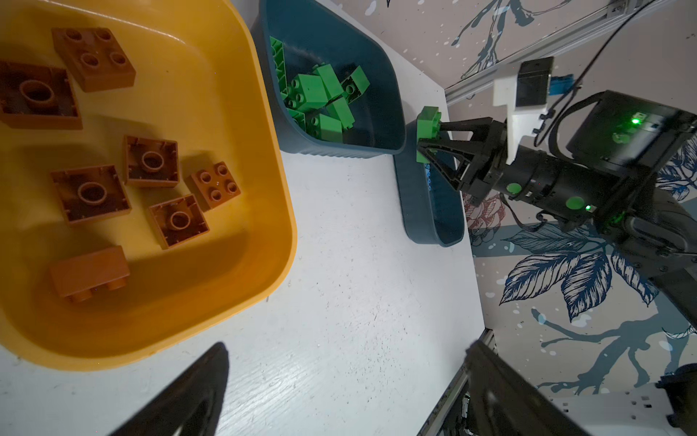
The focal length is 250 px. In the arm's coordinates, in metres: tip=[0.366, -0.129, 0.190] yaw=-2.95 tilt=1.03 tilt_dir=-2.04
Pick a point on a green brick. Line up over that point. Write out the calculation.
Green brick: pixel (337, 108)
Going straight down, the gripper lands at: (198, 319)
Gap right in the picture ≈ 0.137 m
Gap up in the picture ≈ 0.259 m
Picture right, in the arm's axes = (cos(yaw), sin(yaw)) = (cos(-2.95), sin(-2.95)) = (-0.982, -0.190)
Picture up, in the arm's axes = (-sin(yaw), cos(yaw)) = (0.190, -0.982)
Move = gap right * picture right + gap up * picture up = 0.137 * (-0.982, -0.190) + 0.259 * (0.190, -0.982) = (-0.085, -0.280) m
Goal = tip + move = (0.366, -0.129) + (-0.085, -0.280) = (0.281, -0.409) m
Distance to move = sqrt((-0.085)^2 + (-0.280)^2) = 0.293 m
Lined up to begin with (within 0.02 m)? 0.293 >= 0.02, so no
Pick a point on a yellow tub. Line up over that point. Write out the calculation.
Yellow tub: pixel (197, 102)
Going straight down, the gripper lands at: (198, 319)
Gap right in the picture ≈ -0.031 m
Gap up in the picture ≈ 0.182 m
Picture right, in the arm's axes = (cos(yaw), sin(yaw)) = (cos(-2.95), sin(-2.95)) = (-0.982, -0.190)
Picture up, in the arm's axes = (-sin(yaw), cos(yaw)) = (0.190, -0.982)
Move = gap right * picture right + gap up * picture up = -0.031 * (-0.982, -0.190) + 0.182 * (0.190, -0.982) = (0.065, -0.173) m
Goal = tip + move = (0.366, -0.129) + (0.065, -0.173) = (0.431, -0.302) m
Distance to move = sqrt(0.065^2 + (-0.173)^2) = 0.185 m
Lined up to begin with (within 0.02 m)? 0.185 >= 0.02, so no
